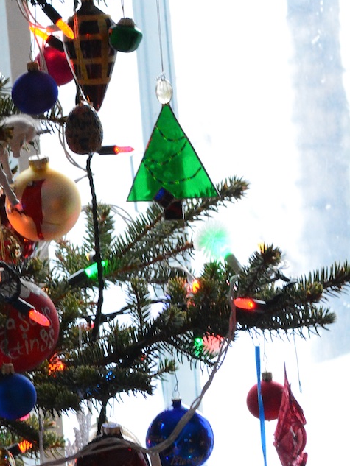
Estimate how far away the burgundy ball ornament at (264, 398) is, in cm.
360.5
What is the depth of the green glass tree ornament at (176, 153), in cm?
353.7
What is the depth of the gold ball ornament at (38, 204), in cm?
348.2
